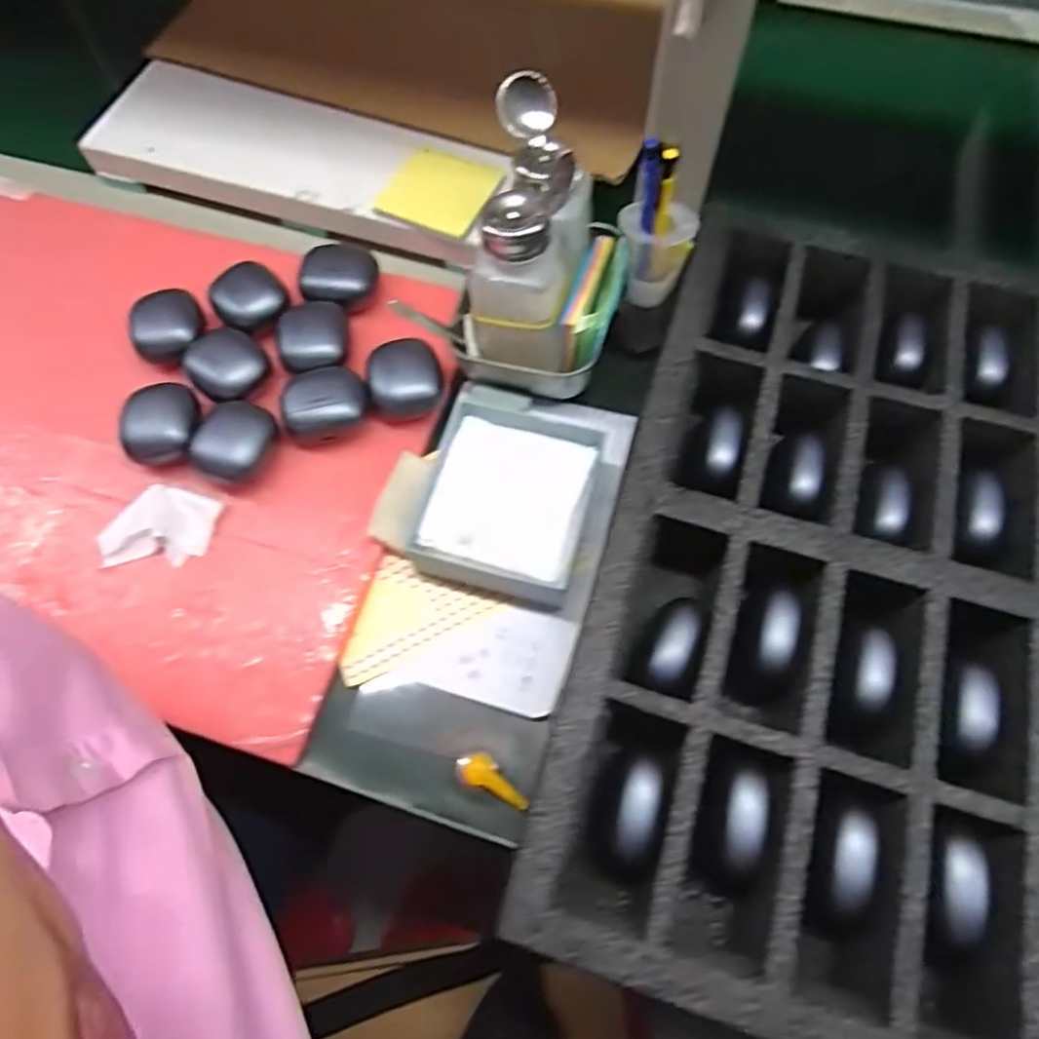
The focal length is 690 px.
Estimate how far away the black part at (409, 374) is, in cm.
47.7
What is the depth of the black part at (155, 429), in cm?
46.6
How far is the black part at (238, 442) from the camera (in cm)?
46.1
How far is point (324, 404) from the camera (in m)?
0.456
